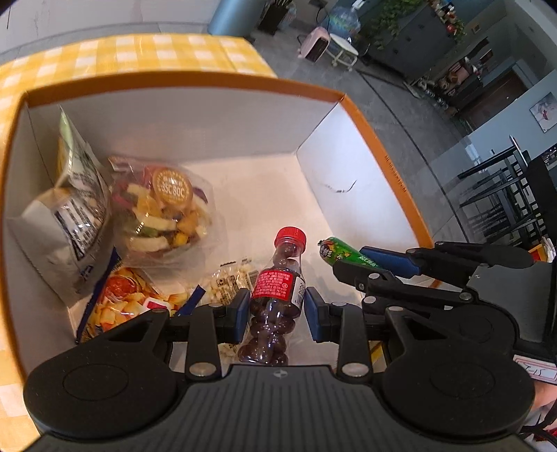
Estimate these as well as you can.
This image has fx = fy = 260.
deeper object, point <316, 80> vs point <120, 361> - Point <316, 80>
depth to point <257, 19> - 105.9 centimeters
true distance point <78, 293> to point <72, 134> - 10.8 centimeters
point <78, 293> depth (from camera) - 13.8 centimeters
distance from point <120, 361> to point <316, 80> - 160.0 centimeters
